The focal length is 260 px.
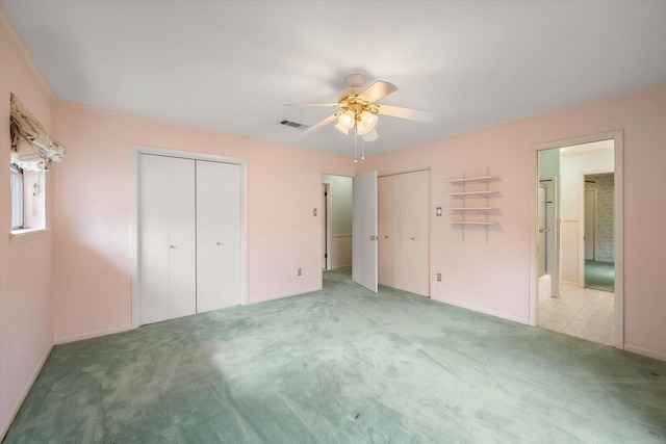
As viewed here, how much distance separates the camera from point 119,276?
2.86 meters

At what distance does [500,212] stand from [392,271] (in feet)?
6.50

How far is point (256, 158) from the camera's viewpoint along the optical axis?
12.6 feet

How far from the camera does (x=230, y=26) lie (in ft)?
5.20

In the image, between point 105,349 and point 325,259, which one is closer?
point 105,349

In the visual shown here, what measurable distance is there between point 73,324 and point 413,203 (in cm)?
443

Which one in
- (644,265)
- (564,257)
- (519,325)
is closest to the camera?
(644,265)

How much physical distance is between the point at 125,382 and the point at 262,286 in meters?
2.01

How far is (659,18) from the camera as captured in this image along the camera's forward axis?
151 centimetres

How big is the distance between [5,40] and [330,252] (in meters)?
5.42

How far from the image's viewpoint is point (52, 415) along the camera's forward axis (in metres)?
1.66

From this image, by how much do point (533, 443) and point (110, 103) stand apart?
13.9ft

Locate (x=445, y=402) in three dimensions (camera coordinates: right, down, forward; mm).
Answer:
(750, 1203, 1761)

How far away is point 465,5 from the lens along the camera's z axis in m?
1.42

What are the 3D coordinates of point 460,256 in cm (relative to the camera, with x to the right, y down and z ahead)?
(177, 48, 367)

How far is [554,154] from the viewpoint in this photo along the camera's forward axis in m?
4.14

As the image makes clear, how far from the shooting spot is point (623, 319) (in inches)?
97.3

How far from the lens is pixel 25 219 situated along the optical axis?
2.27 metres

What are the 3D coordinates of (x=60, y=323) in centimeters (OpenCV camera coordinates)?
(-267, 100, 260)

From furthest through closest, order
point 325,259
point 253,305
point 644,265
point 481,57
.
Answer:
point 325,259, point 253,305, point 644,265, point 481,57

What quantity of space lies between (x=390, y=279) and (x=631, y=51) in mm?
3755

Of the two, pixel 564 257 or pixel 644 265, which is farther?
pixel 564 257
